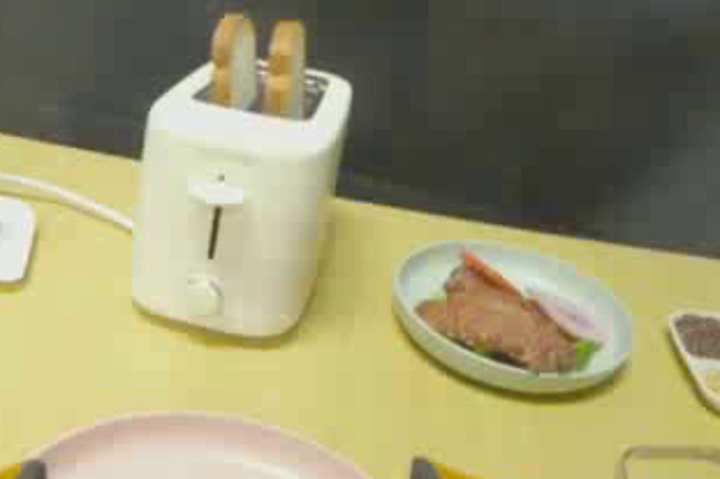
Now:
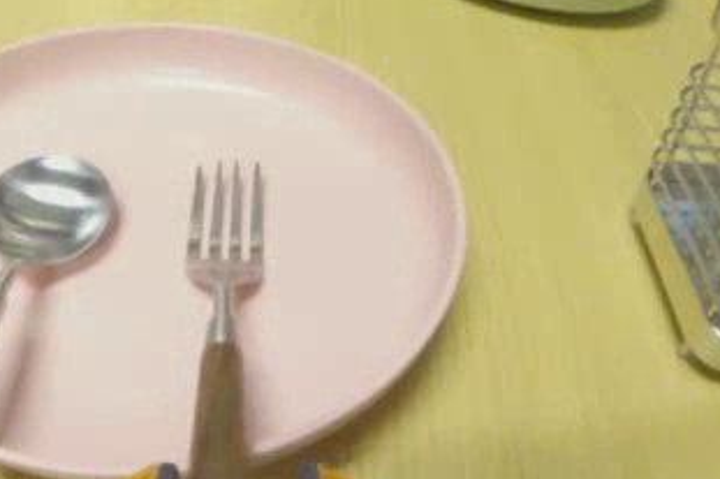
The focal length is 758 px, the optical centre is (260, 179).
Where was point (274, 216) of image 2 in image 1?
out of view
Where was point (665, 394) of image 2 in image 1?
out of view
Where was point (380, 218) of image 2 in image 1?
out of view
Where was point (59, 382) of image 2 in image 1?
out of view
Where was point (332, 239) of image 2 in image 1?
out of view
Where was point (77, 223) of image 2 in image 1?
out of view
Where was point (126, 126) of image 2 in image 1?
out of view
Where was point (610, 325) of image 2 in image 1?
out of view
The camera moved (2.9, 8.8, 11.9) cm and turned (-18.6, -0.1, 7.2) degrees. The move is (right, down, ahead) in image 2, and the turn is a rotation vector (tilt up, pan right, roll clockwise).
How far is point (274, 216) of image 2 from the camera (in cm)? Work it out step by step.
Match in image 1: out of view, so can't triangulate
Estimated depth ≈ 25.6 cm
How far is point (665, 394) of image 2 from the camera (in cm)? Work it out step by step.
Match in image 1: out of view, so can't triangulate
Estimated depth ≈ 20.5 cm
